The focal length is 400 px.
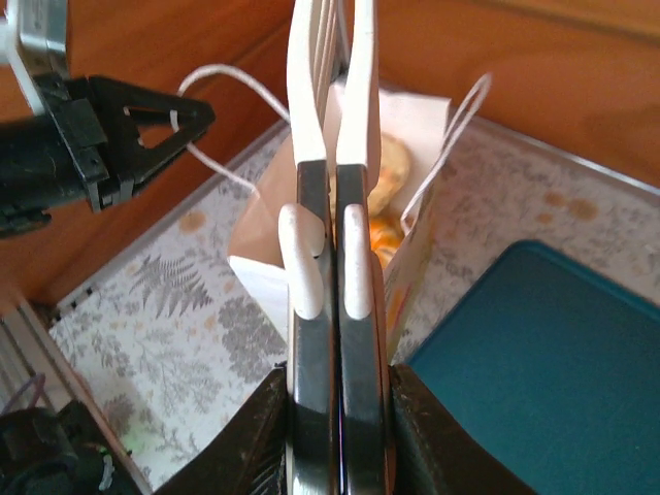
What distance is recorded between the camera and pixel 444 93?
0.728 meters

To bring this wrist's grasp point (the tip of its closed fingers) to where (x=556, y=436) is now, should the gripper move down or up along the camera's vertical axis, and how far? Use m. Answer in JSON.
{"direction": "down", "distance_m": 0.164}

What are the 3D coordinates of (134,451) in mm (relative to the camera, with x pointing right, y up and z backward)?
(-245, -248, -494)

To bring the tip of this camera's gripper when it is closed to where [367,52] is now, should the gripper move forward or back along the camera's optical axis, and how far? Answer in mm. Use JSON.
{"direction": "forward", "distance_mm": 33}

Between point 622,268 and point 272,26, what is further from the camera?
point 272,26

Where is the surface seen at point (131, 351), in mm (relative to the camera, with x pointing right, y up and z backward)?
(-285, -142, -568)

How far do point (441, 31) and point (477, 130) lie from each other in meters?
0.170

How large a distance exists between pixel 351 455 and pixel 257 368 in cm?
47.0

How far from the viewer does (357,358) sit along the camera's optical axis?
0.085 metres

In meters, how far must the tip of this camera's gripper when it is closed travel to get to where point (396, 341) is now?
0.418

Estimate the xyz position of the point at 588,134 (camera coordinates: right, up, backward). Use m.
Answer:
(0.384, 0.175, -0.595)

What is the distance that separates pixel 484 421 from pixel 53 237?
66.2cm

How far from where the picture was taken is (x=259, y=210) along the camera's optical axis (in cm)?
32.1

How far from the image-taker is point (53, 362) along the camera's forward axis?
577 millimetres

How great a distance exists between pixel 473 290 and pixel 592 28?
36.0 centimetres

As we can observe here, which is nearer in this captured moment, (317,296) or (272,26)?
(317,296)

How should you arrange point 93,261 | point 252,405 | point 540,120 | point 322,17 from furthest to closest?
point 93,261 > point 540,120 > point 322,17 > point 252,405

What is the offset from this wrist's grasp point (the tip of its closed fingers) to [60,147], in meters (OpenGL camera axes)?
(-0.164, 0.094, -0.141)

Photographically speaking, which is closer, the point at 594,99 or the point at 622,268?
the point at 622,268

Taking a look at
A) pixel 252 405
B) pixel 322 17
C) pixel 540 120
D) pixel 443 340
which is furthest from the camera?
pixel 540 120

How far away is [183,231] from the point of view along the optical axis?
668 mm

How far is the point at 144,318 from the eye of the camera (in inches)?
23.30

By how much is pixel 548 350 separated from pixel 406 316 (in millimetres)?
167

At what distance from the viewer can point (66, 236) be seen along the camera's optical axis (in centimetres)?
63.5

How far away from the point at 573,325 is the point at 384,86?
551mm

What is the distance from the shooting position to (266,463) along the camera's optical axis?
66 millimetres

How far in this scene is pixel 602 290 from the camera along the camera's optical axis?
49.4 cm
